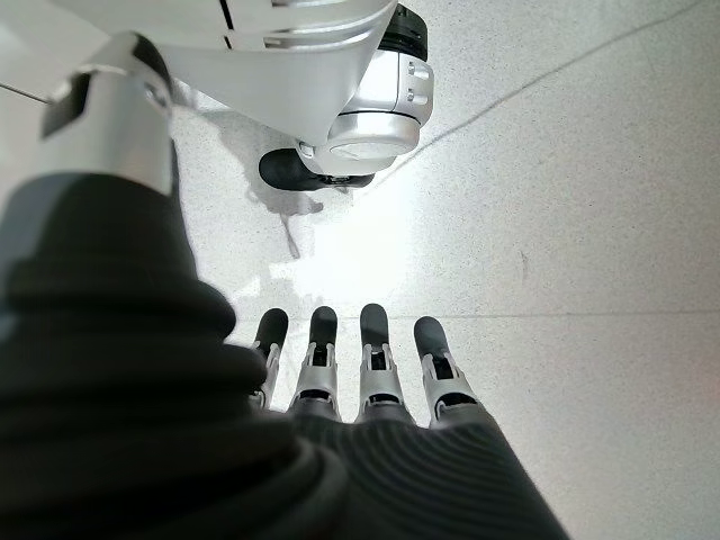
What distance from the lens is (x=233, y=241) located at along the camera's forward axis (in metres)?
0.598

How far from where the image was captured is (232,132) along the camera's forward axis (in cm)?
58.3

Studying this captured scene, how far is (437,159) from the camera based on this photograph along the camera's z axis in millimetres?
607

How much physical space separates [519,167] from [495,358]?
34.2 cm

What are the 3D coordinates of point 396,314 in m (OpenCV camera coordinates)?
(0.107, 0.114, 0.625)

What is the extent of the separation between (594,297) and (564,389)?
0.583 feet

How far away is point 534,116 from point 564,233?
0.691 feet

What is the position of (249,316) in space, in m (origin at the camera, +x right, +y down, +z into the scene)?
(-0.150, 0.114, 0.609)

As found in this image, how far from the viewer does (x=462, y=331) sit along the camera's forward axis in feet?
2.095

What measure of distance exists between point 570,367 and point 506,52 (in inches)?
22.29

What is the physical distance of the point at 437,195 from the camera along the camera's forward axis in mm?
614

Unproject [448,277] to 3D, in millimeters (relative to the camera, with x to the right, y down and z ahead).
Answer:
(199, 48, 629)

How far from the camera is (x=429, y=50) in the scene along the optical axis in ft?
1.927

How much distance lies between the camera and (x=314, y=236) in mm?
606

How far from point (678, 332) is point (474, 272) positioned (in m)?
0.406

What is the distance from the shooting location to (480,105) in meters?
0.605

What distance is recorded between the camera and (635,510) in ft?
2.269

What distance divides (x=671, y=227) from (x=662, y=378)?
0.281m
